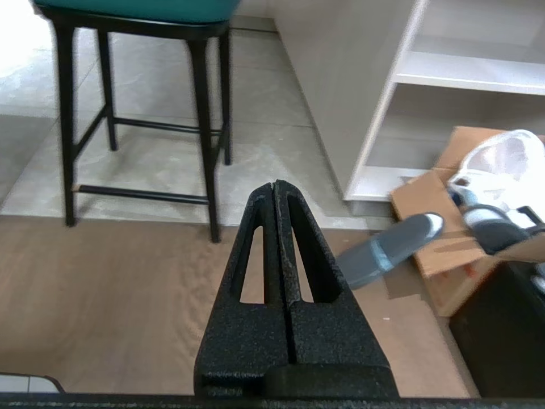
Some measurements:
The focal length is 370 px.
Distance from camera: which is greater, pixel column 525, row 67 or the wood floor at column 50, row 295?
Pixel column 525, row 67 is further away.
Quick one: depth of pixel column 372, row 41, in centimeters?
89.7cm.
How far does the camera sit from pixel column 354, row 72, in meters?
1.003m or so.
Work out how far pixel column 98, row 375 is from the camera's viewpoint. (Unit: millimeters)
Approximately 681mm.
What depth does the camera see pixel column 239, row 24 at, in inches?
The camera is 90.8in from pixel column 239, row 24.
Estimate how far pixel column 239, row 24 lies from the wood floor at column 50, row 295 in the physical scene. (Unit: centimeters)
Best guess: 205.6cm.
